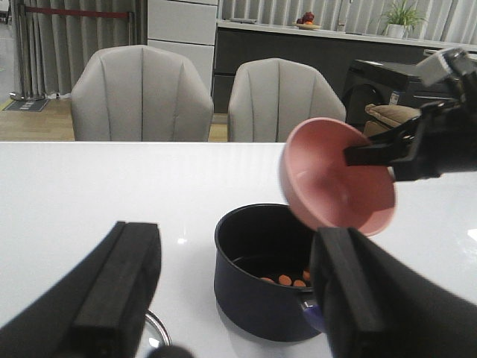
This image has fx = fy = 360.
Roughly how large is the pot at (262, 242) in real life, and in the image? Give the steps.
Real size ≈ 17.1 cm
Opposite edges: (260, 203), (268, 339)
Size in the image = √((268 - 260)² + (339 - 203)²) = 136 px
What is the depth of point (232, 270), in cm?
40.0
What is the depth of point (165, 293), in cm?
45.8
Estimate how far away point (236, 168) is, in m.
0.828
